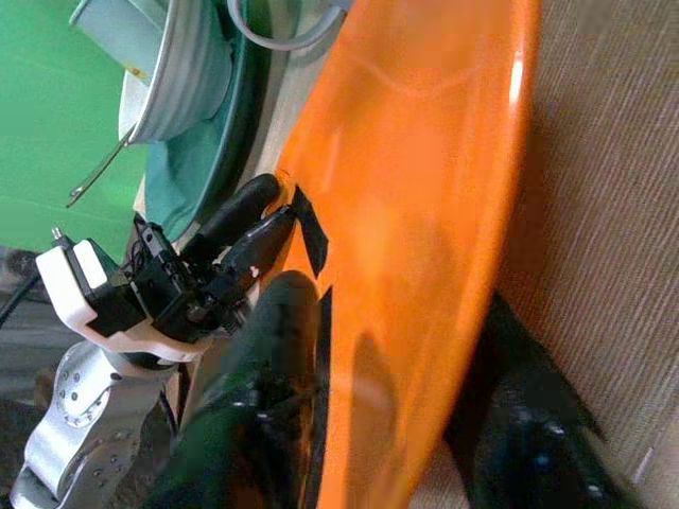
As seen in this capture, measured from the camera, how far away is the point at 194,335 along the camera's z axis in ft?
0.846

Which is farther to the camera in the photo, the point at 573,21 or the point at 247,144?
the point at 247,144

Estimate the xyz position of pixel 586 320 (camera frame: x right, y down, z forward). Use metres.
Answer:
(0.060, 0.017, 0.104)

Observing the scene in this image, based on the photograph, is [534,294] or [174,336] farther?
[174,336]

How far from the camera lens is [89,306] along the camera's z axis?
202 millimetres

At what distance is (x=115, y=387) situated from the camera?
0.258 metres

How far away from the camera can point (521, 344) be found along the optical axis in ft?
0.228

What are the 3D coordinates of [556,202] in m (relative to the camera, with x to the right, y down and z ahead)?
(0.058, -0.013, 0.114)

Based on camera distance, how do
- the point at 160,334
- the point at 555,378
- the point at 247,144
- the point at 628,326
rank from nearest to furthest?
1. the point at 555,378
2. the point at 628,326
3. the point at 160,334
4. the point at 247,144

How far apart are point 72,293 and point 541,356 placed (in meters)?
0.208

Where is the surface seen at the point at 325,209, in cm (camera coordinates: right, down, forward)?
(-0.7, -1.9, 20.3)

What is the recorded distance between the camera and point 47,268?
0.691ft

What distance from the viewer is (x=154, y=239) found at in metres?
0.262

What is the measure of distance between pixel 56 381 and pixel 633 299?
0.308 meters

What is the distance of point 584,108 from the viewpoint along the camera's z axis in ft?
0.373

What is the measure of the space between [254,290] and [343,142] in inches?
4.24

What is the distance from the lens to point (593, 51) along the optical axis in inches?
4.49

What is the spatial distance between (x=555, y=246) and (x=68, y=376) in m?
0.285

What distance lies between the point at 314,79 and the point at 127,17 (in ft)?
0.508

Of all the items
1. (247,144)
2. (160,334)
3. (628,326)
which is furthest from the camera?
(247,144)

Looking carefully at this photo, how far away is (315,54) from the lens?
0.829 feet
